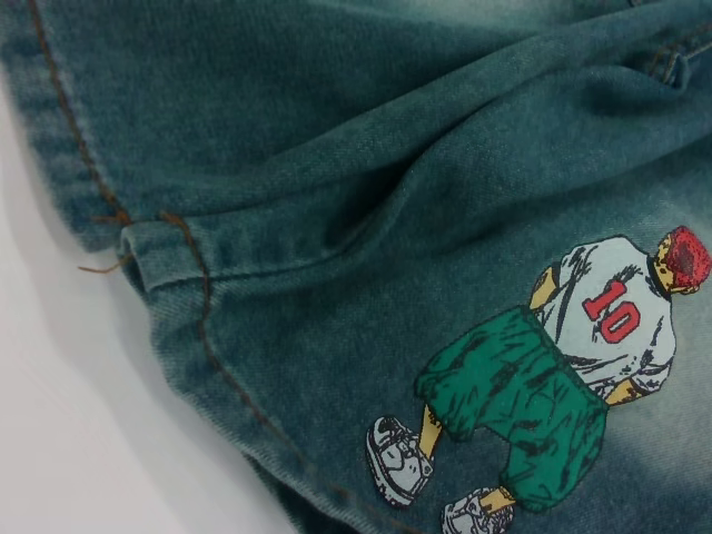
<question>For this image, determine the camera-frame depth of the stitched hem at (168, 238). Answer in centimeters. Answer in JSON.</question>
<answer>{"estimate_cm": 19.0}</answer>
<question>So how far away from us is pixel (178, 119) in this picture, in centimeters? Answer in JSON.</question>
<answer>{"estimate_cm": 21.9}</answer>
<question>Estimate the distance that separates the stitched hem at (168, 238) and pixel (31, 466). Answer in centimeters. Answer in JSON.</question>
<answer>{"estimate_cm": 6.8}</answer>
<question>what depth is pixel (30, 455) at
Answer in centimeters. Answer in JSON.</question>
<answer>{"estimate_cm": 17.3}</answer>
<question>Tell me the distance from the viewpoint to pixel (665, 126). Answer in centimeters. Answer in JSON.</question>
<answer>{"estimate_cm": 28.5}</answer>
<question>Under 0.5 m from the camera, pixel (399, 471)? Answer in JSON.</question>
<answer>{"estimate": true}</answer>
